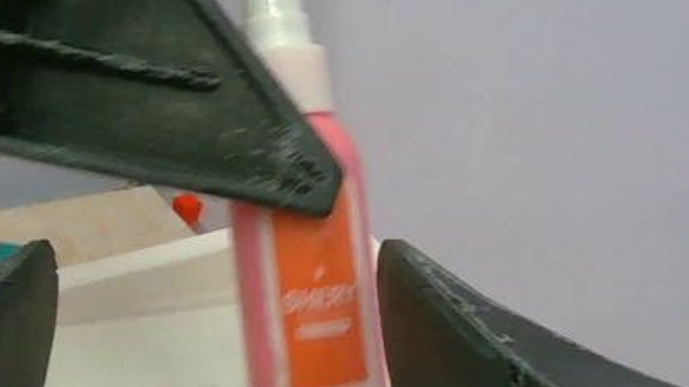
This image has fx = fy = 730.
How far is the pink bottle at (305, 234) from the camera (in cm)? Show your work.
Physical size ≈ 3.1 cm
Edge pixels: (233, 243), (368, 228)
Apparent size = √((368 - 233)² + (243 - 228)²) = 136 px
Distance from the camera = focal length × physical size / apparent size = 730 × 3.1 / 136 = 16.6 cm
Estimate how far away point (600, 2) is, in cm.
47.6
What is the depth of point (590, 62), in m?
0.49
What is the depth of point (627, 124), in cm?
47.2
